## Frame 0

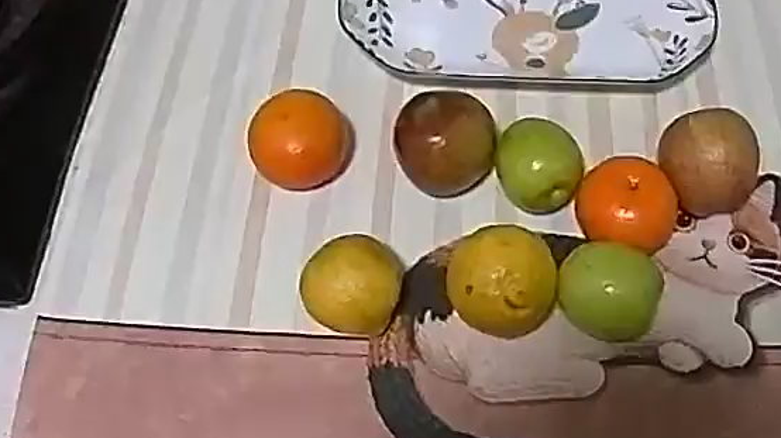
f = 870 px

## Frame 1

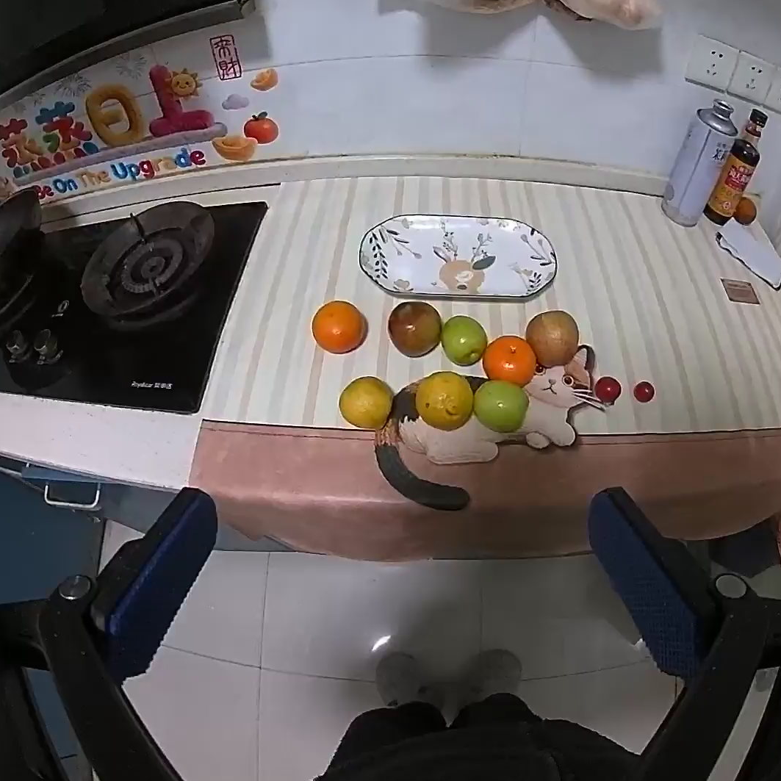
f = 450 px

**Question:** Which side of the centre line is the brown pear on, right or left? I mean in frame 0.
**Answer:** right

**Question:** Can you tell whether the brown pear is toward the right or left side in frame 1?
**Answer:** right

